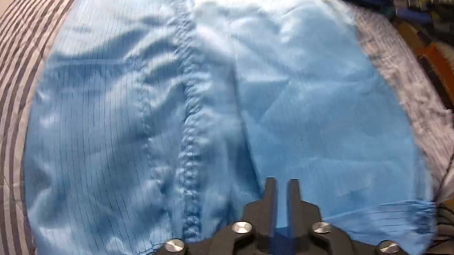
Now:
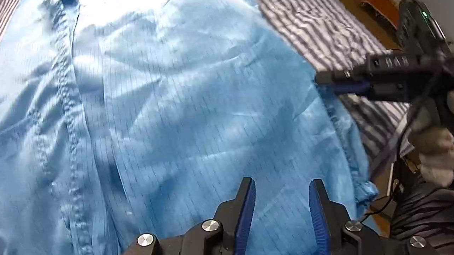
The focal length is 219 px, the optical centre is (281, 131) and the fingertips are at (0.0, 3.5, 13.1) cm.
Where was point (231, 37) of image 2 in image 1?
[350, 64]
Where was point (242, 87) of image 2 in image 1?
[360, 111]
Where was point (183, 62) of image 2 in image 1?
[309, 71]
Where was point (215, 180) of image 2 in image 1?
[336, 182]
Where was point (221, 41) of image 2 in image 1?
[342, 64]
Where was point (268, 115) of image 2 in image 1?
[380, 141]
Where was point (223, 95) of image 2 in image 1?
[345, 112]
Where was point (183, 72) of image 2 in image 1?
[309, 80]
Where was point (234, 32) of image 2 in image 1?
[353, 61]
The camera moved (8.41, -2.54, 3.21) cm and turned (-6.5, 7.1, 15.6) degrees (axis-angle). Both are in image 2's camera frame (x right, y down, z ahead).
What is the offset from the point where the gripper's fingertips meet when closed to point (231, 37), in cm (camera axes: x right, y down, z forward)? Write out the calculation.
Match in image 1: (350, 64)
Lens distortion: too large to triangulate
Estimated depth ≈ 22.9 cm
Right of the camera ≈ -5.7 cm
Down from the camera ≈ -10.8 cm
Offset = (right, down, depth) − fingertips = (-5.7, -10.8, 22.9) − (0.0, 3.5, 13.1) = (-5.7, -14.3, 9.8) cm
Is that point where the fingertips would close? no
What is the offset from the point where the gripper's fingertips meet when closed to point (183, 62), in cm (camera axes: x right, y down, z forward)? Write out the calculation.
Match in image 1: (309, 71)
Lens distortion: too large to triangulate
Estimated depth ≈ 20.2 cm
Right of the camera ≈ -10.1 cm
Down from the camera ≈ -7.1 cm
Offset = (right, down, depth) − fingertips = (-10.1, -7.1, 20.2) − (0.0, 3.5, 13.1) = (-10.1, -10.6, 7.1) cm
Is that point where the fingertips would close? no
